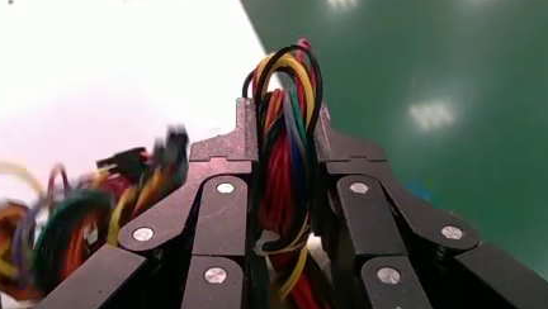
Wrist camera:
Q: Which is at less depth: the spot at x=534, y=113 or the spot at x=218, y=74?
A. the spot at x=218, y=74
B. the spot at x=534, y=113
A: A. the spot at x=218, y=74
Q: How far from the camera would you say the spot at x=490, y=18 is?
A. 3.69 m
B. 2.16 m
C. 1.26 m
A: B. 2.16 m
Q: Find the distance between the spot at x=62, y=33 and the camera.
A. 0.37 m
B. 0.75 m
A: B. 0.75 m
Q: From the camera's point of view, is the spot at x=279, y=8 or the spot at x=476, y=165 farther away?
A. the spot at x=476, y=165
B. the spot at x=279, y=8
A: B. the spot at x=279, y=8
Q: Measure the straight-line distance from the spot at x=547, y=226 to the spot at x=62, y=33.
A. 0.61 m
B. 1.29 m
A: B. 1.29 m
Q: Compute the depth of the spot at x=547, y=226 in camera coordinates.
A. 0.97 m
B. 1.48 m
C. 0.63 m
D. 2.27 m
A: B. 1.48 m
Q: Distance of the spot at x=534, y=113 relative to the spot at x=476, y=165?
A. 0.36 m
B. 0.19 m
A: A. 0.36 m
